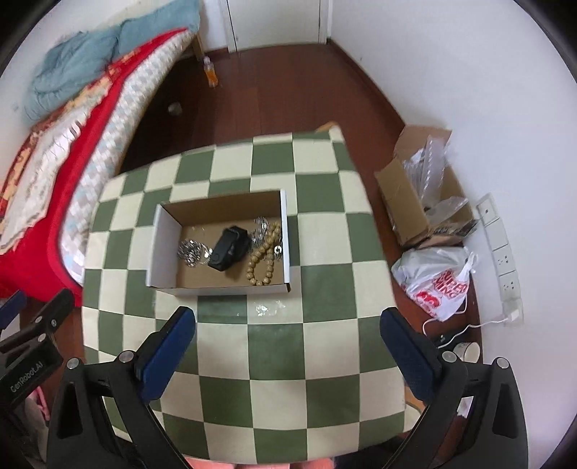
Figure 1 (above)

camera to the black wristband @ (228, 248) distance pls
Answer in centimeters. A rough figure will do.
27 cm

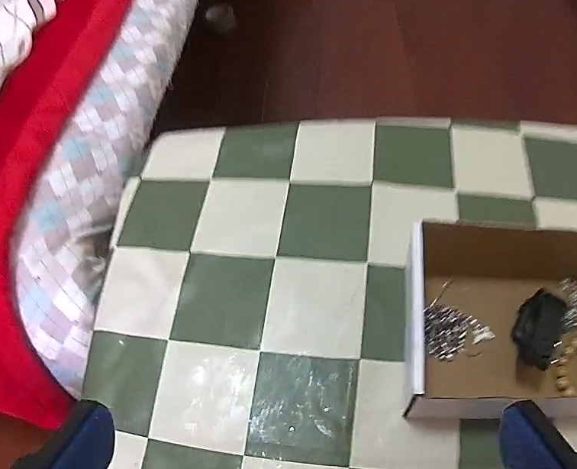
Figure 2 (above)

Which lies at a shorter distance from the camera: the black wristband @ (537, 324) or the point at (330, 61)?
The black wristband @ (537, 324)

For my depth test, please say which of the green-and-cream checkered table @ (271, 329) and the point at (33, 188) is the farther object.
The point at (33, 188)

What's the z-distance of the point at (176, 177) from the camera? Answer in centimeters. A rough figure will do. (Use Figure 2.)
44 cm

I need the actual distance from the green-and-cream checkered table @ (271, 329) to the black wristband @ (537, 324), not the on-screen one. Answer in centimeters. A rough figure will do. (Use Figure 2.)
19 cm

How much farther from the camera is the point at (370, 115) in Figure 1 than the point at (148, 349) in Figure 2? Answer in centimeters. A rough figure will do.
68 cm

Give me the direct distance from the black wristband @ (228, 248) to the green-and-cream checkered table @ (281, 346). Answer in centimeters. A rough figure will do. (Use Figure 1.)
15 cm

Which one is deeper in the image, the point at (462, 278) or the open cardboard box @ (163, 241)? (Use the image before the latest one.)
The point at (462, 278)

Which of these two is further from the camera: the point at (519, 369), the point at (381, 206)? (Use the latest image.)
The point at (381, 206)

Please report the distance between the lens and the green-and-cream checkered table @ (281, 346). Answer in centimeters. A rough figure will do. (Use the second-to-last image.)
27 cm

